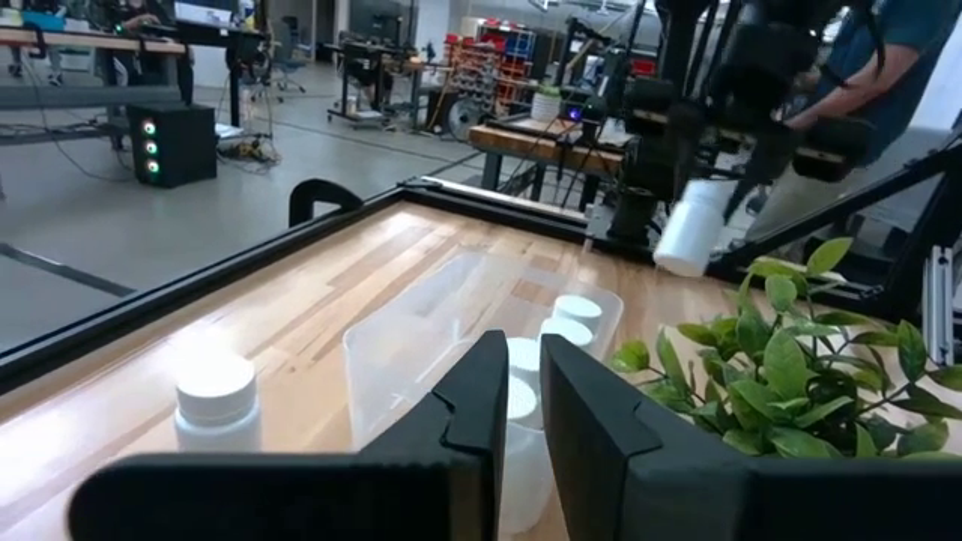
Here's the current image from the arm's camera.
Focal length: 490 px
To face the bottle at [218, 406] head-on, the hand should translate 13.8cm left and 8.4cm down.
